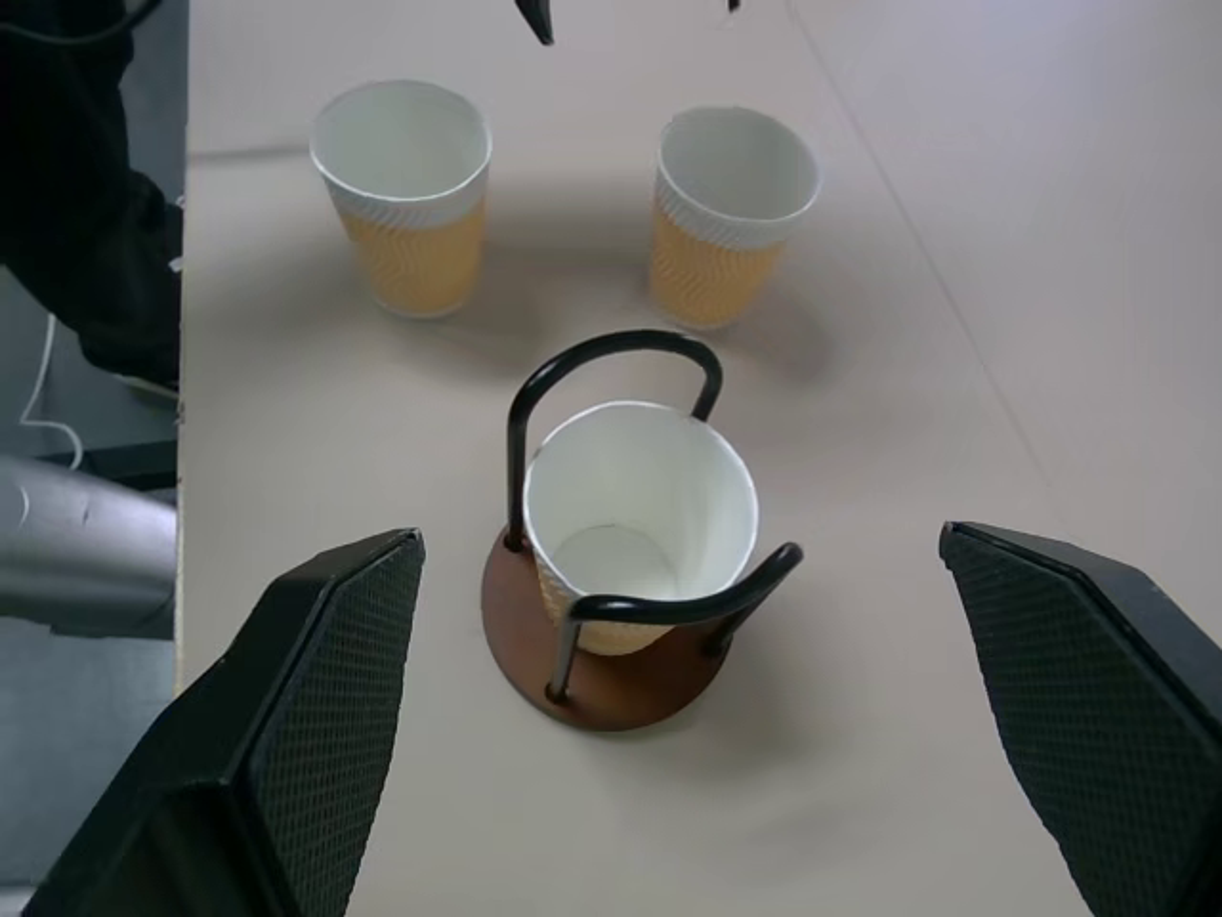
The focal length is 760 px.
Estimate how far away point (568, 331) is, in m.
0.38
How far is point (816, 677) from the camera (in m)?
0.32
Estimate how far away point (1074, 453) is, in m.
0.39
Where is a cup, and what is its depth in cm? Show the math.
Pixel: (401, 151)
Edges: (401, 81), (401, 314)
Size in the image = 314 - 81 = 233 px
True size ~ 10.2 cm
Depth = focal length * true size / size in the image = 760 * 10.2 / 233 = 33.3 cm
